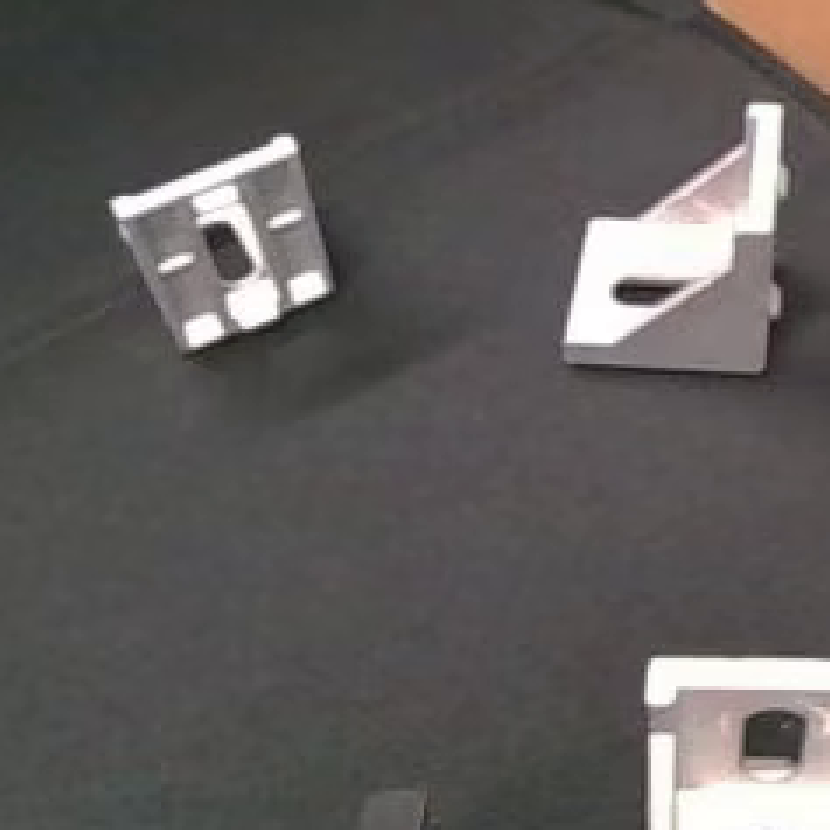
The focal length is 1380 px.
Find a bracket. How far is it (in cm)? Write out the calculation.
Pixel: (225, 239)
Opposite edges: (143, 278), (314, 215)
Size in the image = √((314 − 143)² + (278 − 215)²) = 182 px
Real size ≈ 3.4 cm
Depth = focal length × real size / size in the image = 1380 × 3.4 / 182 = 25.8 cm
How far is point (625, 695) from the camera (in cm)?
23.0
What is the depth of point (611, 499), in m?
0.255
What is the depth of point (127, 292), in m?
0.294
